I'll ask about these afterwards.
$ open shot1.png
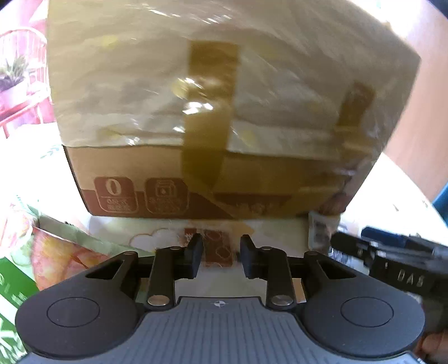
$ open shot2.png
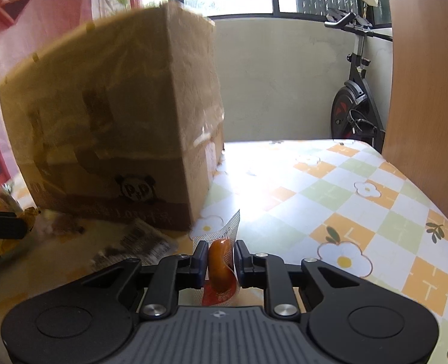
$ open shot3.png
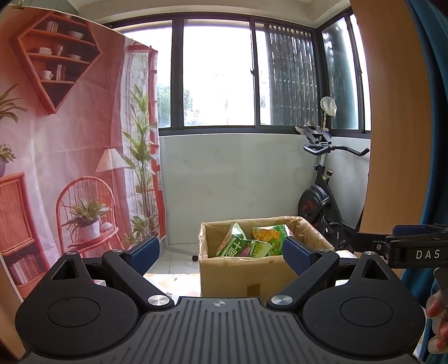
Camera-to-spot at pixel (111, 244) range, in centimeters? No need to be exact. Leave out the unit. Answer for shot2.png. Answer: 21
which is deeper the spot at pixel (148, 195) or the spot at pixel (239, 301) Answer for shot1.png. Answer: spot at pixel (148, 195)
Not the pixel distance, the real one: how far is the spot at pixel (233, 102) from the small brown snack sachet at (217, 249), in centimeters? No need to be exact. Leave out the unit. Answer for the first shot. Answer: 12
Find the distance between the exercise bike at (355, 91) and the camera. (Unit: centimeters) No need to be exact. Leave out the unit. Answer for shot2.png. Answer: 101
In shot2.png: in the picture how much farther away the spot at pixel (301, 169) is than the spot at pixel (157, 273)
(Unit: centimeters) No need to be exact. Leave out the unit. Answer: 25
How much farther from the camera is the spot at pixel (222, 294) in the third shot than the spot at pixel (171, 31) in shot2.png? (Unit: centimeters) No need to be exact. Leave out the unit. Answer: 23
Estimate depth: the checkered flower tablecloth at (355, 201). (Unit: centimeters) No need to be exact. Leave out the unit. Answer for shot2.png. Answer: 25
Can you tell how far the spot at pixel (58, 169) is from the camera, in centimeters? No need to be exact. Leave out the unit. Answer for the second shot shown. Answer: 21
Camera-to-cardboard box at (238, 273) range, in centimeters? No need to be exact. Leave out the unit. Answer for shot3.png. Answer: 35
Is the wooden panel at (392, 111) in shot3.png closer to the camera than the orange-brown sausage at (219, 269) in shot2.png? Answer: No
